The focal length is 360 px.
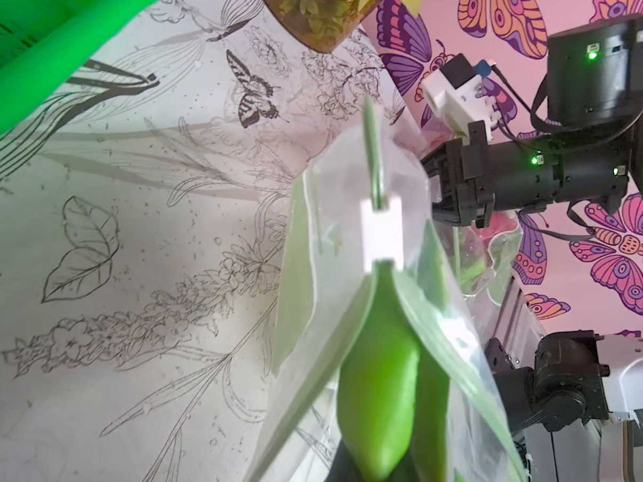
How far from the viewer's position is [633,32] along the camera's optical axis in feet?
0.70

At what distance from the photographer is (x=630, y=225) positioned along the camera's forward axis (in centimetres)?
53.6

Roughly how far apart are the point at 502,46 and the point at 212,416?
647 millimetres

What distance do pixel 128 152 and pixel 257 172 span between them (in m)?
0.11

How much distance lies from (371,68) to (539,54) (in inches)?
10.90

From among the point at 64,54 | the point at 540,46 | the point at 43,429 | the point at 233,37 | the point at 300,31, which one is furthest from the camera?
the point at 540,46

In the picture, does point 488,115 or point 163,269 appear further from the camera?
point 488,115

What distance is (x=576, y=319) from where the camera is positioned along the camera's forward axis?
0.64 meters

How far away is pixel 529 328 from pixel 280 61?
0.60m

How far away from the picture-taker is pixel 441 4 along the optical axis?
613mm

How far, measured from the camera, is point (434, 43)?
2.101 feet

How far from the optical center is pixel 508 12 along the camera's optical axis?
1.812 feet

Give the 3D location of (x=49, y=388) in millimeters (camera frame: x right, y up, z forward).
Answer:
(-140, -73, 213)

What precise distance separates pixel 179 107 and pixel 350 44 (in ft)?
1.23

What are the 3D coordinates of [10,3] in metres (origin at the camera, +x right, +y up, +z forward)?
(-0.203, 0.149, 0.278)

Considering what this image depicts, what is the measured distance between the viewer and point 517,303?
645 millimetres

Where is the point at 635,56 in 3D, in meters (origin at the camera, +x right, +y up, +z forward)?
(0.216, 0.119, 0.219)

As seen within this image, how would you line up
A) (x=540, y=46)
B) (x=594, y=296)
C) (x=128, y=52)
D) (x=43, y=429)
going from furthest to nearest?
(x=594, y=296) > (x=540, y=46) > (x=128, y=52) > (x=43, y=429)

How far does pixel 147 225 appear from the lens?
27.9 cm

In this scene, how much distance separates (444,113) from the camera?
0.33m

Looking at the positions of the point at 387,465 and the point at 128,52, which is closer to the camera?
the point at 387,465

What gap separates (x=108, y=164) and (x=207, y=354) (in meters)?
0.14

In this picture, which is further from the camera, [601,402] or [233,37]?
[233,37]
